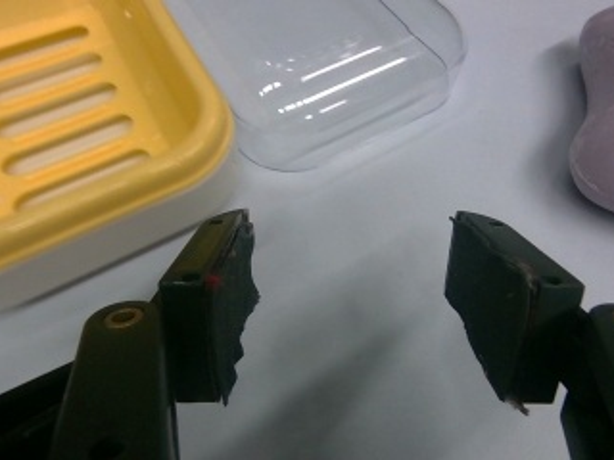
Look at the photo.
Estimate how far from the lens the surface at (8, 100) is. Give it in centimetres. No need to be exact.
~15 cm
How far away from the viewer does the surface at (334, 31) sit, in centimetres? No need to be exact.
~18 cm
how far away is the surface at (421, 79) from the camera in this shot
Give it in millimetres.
~169 mm
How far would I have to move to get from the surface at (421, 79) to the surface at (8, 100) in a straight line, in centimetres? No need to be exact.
~15 cm
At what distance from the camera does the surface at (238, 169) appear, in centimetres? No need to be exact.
~15 cm
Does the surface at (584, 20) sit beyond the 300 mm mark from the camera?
no
